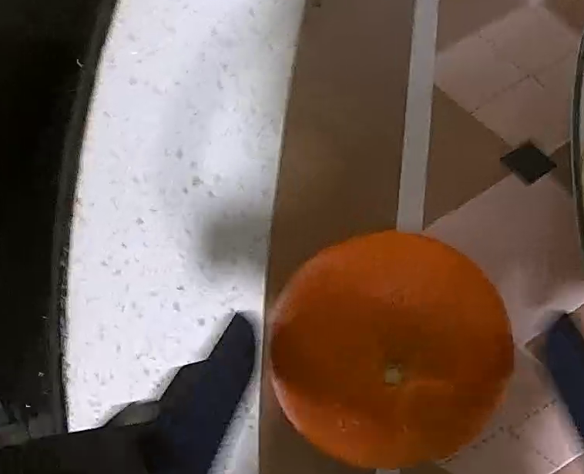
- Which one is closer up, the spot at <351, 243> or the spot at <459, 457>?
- The spot at <351, 243>.
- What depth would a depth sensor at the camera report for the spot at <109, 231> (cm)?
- 17.3 cm.
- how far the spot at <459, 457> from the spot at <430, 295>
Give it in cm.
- 7.5 cm.
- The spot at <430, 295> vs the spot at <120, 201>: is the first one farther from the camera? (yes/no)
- No.
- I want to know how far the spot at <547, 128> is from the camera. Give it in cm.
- 13.2 cm.
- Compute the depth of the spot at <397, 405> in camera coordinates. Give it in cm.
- 9.7 cm.
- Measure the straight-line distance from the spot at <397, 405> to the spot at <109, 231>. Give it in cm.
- 12.6 cm.
